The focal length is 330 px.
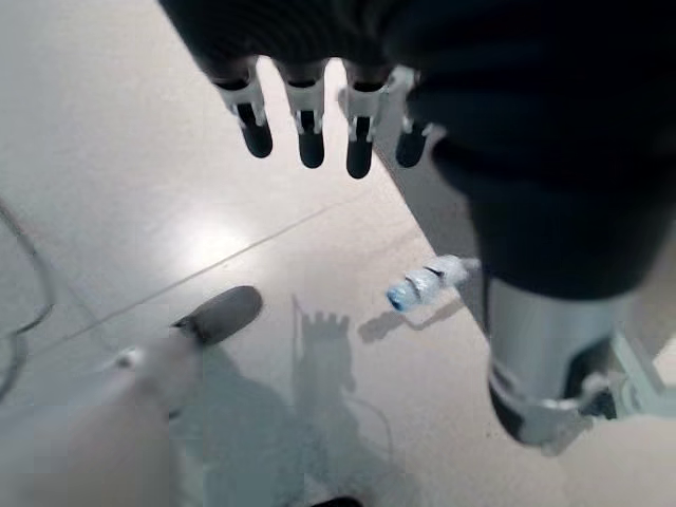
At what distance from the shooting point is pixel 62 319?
0.549 m

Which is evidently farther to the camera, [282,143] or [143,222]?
[282,143]

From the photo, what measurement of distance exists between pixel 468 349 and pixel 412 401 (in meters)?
0.155

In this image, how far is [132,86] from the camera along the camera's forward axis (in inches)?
25.35

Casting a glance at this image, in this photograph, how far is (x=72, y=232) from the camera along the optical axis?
0.576 meters

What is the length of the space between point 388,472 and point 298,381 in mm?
227

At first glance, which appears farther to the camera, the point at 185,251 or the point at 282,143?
the point at 282,143

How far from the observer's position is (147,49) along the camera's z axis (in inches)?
26.10

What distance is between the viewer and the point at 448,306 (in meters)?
0.666

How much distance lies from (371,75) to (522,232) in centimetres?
11.0

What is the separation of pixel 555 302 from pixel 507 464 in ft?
2.284

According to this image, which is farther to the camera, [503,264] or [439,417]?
[439,417]

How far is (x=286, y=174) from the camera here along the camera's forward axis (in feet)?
2.170

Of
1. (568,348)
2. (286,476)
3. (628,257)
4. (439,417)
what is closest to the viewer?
(628,257)

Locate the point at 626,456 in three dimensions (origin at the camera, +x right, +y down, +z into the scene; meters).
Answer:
(0.584, 0.387, 0.674)

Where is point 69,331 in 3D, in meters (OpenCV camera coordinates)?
(-0.459, 0.101, 0.547)

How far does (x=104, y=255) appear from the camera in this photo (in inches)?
22.73

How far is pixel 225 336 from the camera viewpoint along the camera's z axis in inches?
22.92

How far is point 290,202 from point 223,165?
147mm

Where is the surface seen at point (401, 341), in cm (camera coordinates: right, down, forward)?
(11.0, 13.8, 63.7)

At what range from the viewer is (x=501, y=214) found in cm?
7.6

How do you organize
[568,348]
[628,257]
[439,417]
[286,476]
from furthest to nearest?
[439,417]
[286,476]
[568,348]
[628,257]

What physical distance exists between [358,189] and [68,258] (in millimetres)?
539
